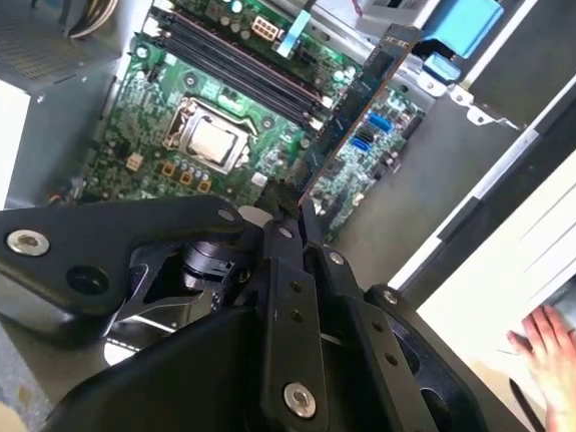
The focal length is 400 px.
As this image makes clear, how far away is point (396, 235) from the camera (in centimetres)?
32.4

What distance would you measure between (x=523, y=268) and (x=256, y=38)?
0.406 metres

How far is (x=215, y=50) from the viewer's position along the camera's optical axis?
1.049 feet

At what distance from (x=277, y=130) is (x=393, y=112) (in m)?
0.104

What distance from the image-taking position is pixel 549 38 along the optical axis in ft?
0.860

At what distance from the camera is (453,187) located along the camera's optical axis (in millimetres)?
286

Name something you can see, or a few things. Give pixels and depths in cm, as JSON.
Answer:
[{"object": "ram", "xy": [356, 104], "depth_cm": 14.7}]

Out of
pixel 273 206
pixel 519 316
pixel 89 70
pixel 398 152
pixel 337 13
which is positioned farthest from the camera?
pixel 519 316

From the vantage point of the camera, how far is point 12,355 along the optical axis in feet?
0.199

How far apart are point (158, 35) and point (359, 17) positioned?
0.535 ft

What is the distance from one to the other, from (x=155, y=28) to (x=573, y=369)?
30.43 inches

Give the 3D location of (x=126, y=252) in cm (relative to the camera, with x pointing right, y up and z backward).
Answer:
(-3.2, -0.7, -7.7)

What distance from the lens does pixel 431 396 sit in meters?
0.095

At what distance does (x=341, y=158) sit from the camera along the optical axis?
1.239 feet

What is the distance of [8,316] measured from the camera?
0.063 meters

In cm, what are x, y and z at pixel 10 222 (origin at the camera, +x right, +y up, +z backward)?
(-5.0, -0.1, -6.8)

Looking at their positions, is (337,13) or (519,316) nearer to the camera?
(337,13)

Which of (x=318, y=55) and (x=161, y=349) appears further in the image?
(x=318, y=55)
